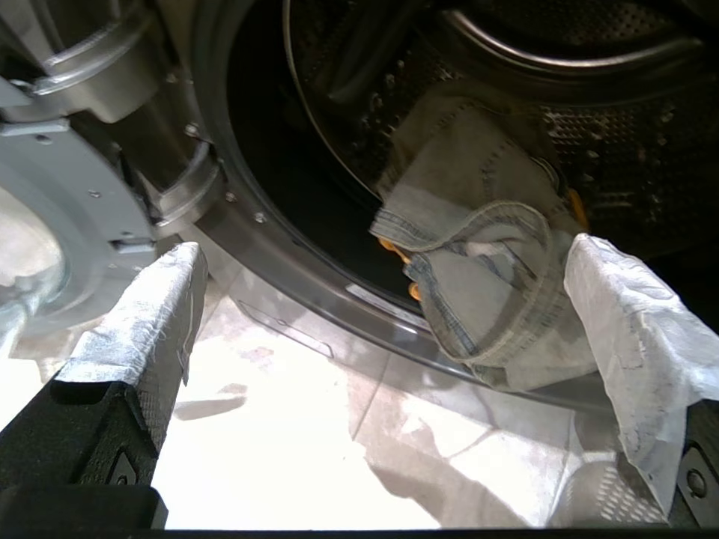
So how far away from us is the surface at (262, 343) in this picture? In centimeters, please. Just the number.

90.1

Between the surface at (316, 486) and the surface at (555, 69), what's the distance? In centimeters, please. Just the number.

77.7

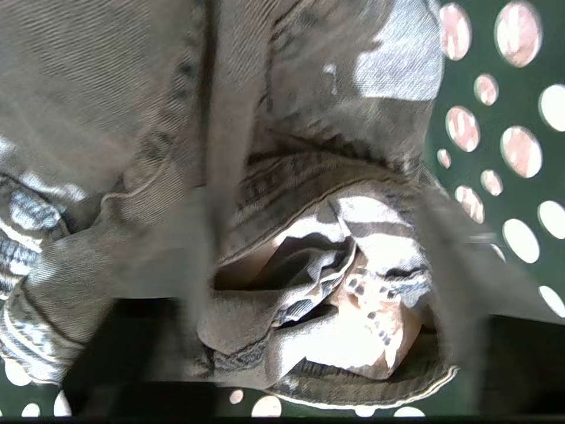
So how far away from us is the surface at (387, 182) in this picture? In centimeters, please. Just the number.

13.9

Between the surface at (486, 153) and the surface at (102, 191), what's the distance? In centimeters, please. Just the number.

15.0

